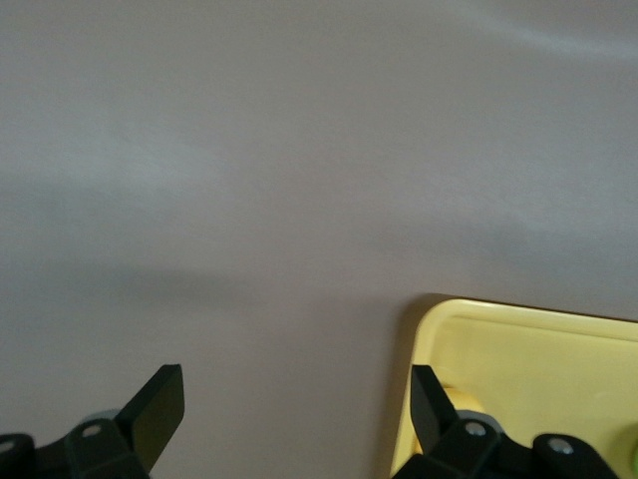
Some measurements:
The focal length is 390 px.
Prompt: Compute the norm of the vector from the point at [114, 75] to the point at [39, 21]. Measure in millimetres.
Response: Best guess: 78 mm.

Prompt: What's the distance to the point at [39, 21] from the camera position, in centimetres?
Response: Approximately 34.1 cm.

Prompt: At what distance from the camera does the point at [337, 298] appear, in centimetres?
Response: Its depth is about 36.5 cm.

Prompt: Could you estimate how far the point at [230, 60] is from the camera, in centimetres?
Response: It's about 34.5 cm away.

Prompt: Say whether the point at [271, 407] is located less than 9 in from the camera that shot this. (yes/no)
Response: No

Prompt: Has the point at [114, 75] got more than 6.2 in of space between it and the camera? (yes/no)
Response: Yes

